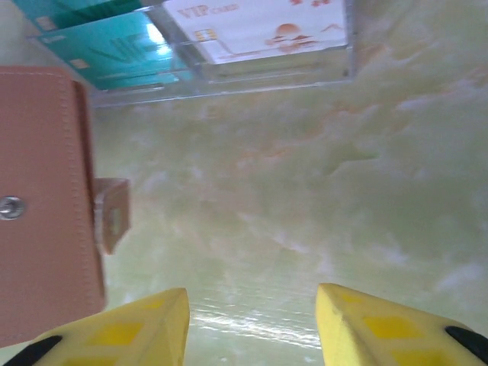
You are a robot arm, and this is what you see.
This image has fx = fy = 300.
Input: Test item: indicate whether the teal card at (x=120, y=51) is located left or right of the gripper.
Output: Left.
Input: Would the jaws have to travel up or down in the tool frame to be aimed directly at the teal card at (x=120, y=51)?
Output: Up.
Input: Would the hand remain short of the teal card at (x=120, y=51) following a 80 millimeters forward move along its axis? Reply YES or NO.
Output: YES.
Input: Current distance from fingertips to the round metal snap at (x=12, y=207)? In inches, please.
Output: About 3.7 inches.
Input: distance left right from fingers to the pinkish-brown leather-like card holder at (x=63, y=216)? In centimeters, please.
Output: Left by 7.3 centimeters.
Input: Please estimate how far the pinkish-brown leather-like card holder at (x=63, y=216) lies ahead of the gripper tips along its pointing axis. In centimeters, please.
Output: About 3.0 centimeters.
